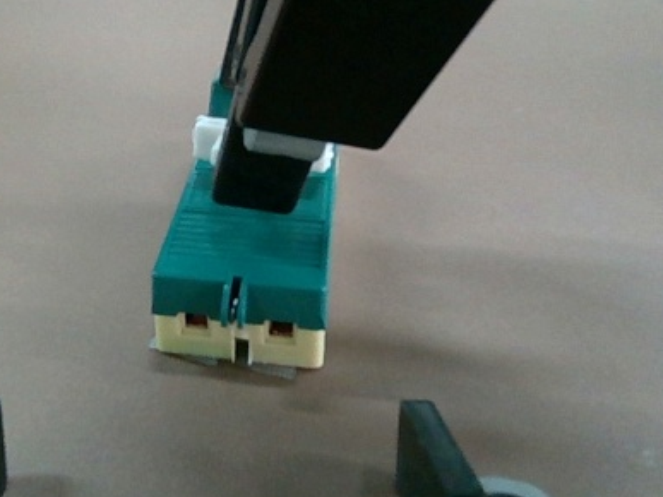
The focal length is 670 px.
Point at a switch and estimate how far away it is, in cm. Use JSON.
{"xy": [242, 266], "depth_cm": 16.3}
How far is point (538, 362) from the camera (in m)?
0.174
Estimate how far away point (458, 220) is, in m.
0.229
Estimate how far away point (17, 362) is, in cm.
17.4
